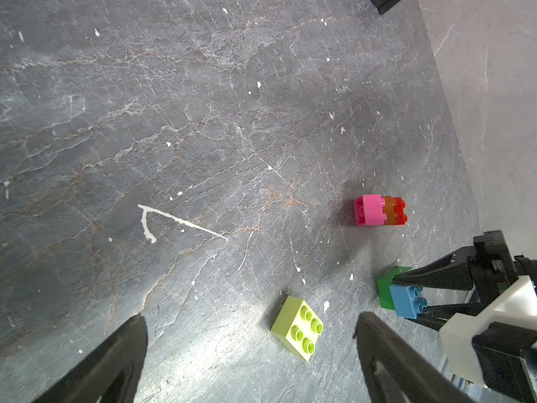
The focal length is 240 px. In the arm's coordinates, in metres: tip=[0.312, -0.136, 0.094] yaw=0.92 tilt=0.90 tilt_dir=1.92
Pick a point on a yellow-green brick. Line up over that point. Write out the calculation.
Yellow-green brick: pixel (298, 332)
Where the gripper would land: (186, 302)
Error right in the image ≈ 0.087 m
Error up in the image ≈ -0.027 m
Image right, in the arm's axes = (cos(yaw), sin(yaw)) = (cos(0.92), sin(0.92)) = (0.606, 0.796)
Image up, in the arm's axes = (-sin(yaw), cos(yaw)) = (-0.796, 0.606)
Move = error right × image right + error up × image up = 0.087 × (0.606, 0.796) + (-0.027) × (-0.796, 0.606) = (0.074, 0.053) m
Target = tip + move = (0.312, -0.136) + (0.074, 0.053) = (0.386, -0.083) m
Distance to move = √(0.074² + 0.053²) = 0.091 m
Lined up before the move (within 0.02 m)? 0.091 ≥ 0.02, so no
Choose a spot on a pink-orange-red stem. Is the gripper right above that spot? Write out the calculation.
Pink-orange-red stem: pixel (380, 210)
Where the gripper would land: (186, 302)
Error right in the image ≈ 0.199 m
Error up in the image ≈ 0.074 m
Image right, in the arm's axes = (cos(yaw), sin(yaw)) = (cos(0.92), sin(0.92)) = (0.606, 0.796)
Image up, in the arm's axes = (-sin(yaw), cos(yaw)) = (-0.796, 0.606)
Move = error right × image right + error up × image up = 0.199 × (0.606, 0.796) + 0.074 × (-0.796, 0.606) = (0.062, 0.203) m
Target = tip + move = (0.312, -0.136) + (0.062, 0.203) = (0.374, 0.067) m
Distance to move = √(0.062² + 0.203²) = 0.212 m
Lined up (within 0.02 m)? 0.212 ≥ 0.02, so no
